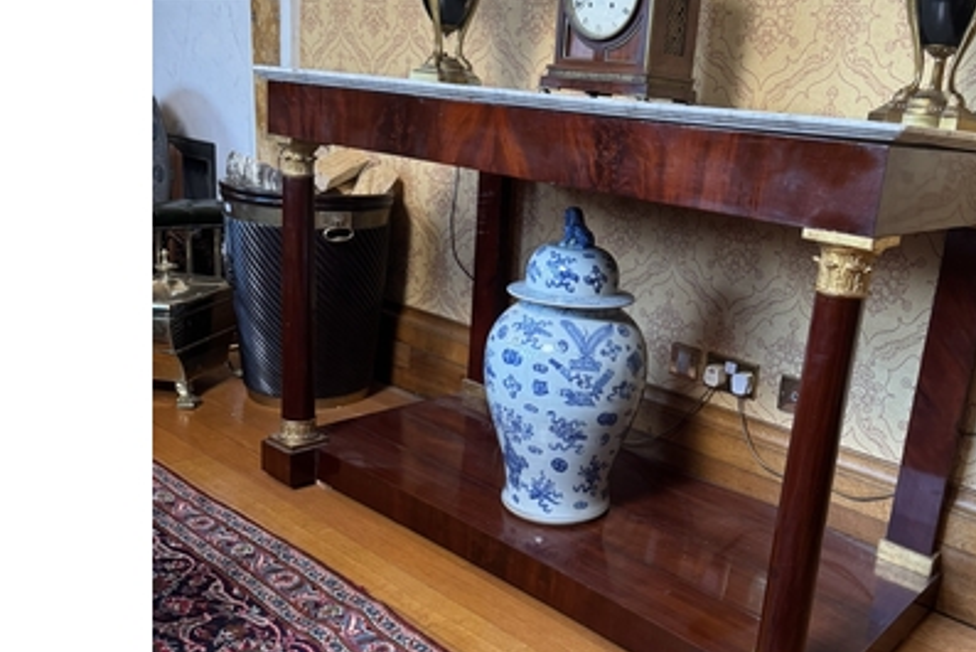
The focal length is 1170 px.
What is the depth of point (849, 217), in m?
1.684
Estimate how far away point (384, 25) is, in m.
3.219
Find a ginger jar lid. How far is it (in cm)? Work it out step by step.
Position in the image: (571, 271)
Edge pixels: (527, 266), (618, 276)
Size in pixels = sqrt((618 - 527)**2 + (276 - 266)**2) = 92 px
Physical size ~ 17.5 cm
Depth = focal length * physical size / size in pixels = 1170 * 17.5 / 92 = 222.6 cm
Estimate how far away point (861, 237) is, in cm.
168.2
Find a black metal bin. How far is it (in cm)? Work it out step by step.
Position in the image: (333, 289)
Edge pixels: (279, 193), (323, 404)
Size in pixels = sqrt((323 - 279)**2 + (404 - 193)**2) = 216 px
Physical size ~ 55.8 cm
Depth = focal length * physical size / size in pixels = 1170 * 55.8 / 216 = 302.2 cm
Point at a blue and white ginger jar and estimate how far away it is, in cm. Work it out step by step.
Position in the image: (564, 380)
Edge pixels: (554, 522), (576, 210)
Size in pixels = sqrt((576 - 554)**2 + (522 - 210)**2) = 313 px
Physical size ~ 59.7 cm
Depth = focal length * physical size / size in pixels = 1170 * 59.7 / 313 = 223.2 cm
